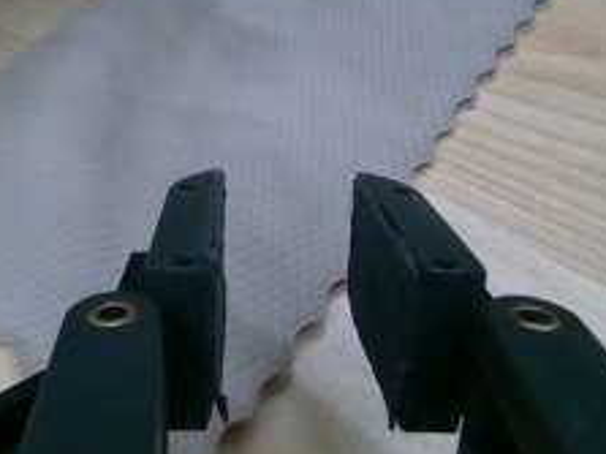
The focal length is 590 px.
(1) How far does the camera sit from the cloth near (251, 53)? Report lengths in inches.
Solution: Roughly 7.3 in from the viewpoint.
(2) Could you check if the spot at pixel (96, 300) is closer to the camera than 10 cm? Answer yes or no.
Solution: Yes.
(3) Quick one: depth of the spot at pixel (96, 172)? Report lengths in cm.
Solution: Somewhere near 16.0 cm.
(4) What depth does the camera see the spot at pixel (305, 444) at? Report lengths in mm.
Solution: I'd say 126 mm.
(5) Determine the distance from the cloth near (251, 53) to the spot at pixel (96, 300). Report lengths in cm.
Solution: About 13.3 cm, straight-line.
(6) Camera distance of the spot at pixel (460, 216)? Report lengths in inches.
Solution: Somewhere near 6.2 in.
